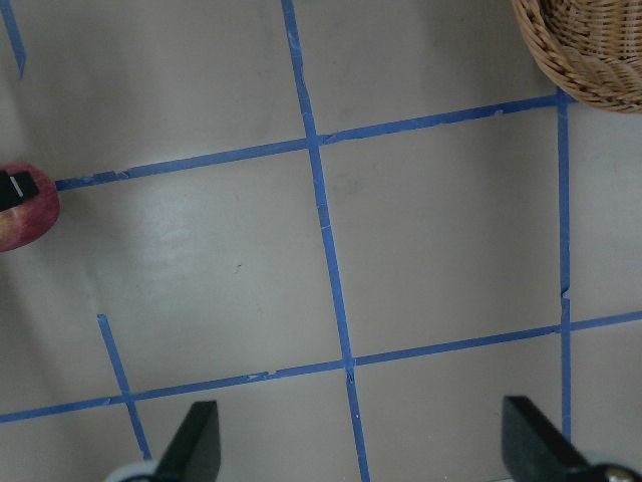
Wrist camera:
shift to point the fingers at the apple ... left by 25 centimetres, up by 7 centimetres
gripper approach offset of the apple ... 22 centimetres
